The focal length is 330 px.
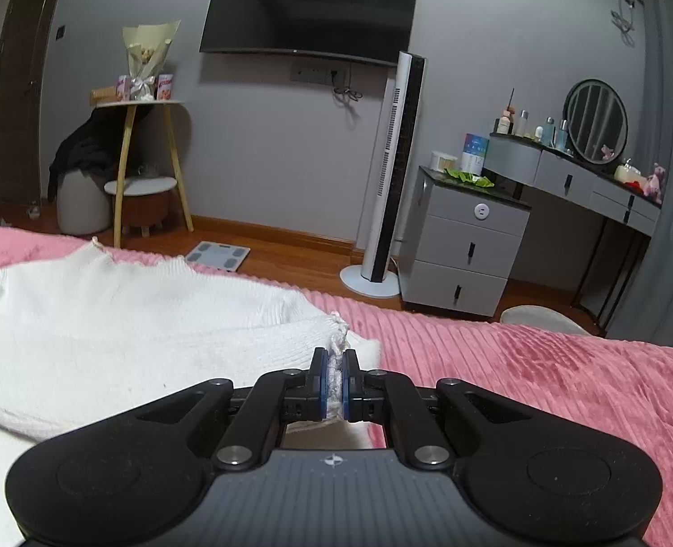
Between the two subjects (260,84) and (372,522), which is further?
(260,84)

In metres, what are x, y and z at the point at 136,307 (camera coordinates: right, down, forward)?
(-0.170, 0.028, 0.248)

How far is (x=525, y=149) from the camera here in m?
1.028

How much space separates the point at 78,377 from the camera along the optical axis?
162 mm

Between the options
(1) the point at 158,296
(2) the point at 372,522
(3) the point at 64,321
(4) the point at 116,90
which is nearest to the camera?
(2) the point at 372,522

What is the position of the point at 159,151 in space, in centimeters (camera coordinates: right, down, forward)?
(-93.9, -65.6, 152.0)

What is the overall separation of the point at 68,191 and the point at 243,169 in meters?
0.950

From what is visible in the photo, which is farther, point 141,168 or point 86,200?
point 141,168

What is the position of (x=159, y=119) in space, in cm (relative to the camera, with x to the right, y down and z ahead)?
(-92.9, -81.7, 145.2)

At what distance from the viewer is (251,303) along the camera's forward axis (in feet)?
0.933

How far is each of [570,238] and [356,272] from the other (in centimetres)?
121.1

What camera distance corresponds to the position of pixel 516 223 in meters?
1.112

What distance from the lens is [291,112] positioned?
1.466 metres

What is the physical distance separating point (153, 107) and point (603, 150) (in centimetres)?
237.9

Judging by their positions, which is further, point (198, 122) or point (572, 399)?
point (198, 122)

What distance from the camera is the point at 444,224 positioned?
114.6cm

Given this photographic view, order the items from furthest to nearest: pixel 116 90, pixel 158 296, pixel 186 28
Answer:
pixel 186 28
pixel 116 90
pixel 158 296

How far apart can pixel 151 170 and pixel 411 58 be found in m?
1.365

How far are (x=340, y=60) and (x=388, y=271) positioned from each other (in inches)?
40.01

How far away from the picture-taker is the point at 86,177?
4.146ft

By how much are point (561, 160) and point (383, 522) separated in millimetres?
1347

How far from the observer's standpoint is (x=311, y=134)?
4.939ft

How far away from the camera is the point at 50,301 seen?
22.5cm
